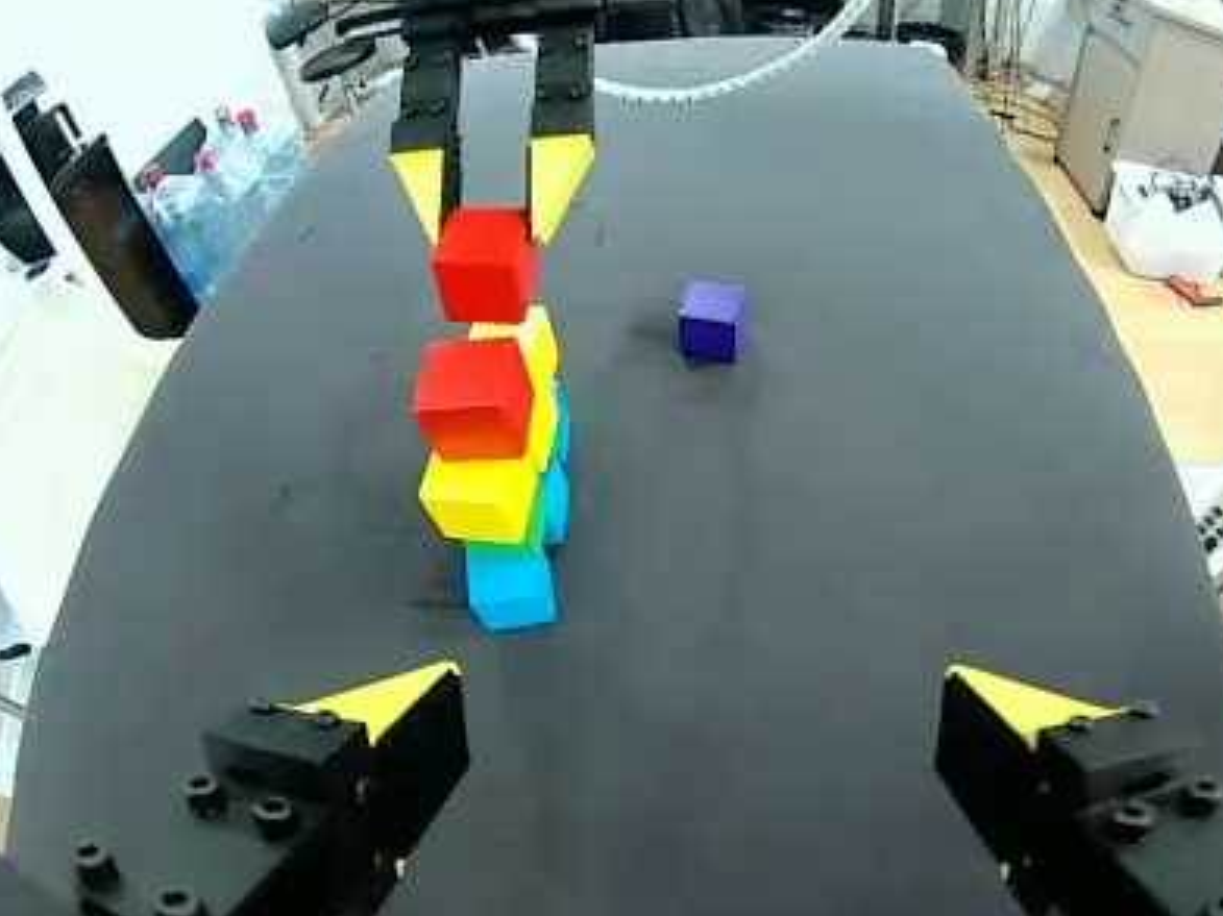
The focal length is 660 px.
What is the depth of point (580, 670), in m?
0.258
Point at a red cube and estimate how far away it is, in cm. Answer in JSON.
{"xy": [486, 257], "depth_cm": 20.1}
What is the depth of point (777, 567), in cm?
28.4
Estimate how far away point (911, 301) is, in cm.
38.3
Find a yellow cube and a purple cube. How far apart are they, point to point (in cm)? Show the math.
Yellow cube: pixel (477, 501), depth ≈ 20.6 cm
Purple cube: pixel (714, 304), depth ≈ 34.1 cm
Difference across the image ≈ 12.1 cm
Depth difference = 34.1 − 20.6 = 13.5 cm
Straight-line distance = √(difference across the image² + depth difference²) = √(12.1² + 13.5²) = 18.1 cm
